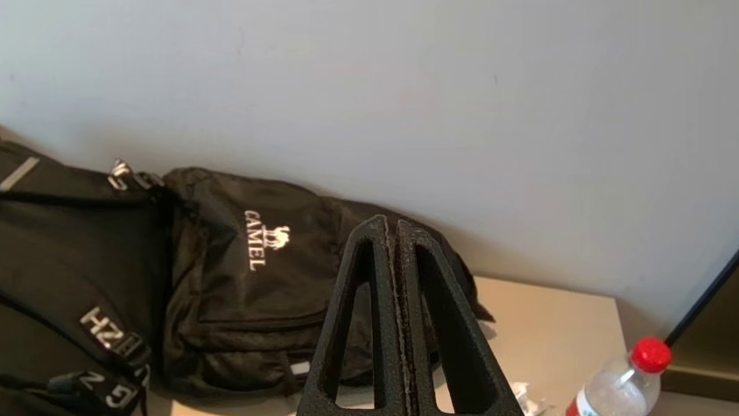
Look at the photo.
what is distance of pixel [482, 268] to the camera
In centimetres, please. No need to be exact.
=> 83 centimetres
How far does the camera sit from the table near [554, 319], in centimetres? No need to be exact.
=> 79 centimetres
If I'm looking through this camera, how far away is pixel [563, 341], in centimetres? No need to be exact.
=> 76 centimetres
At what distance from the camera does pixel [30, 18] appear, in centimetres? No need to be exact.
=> 64 centimetres
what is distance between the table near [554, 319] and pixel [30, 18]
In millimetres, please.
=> 756 millimetres
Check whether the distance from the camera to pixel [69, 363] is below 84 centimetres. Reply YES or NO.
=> YES
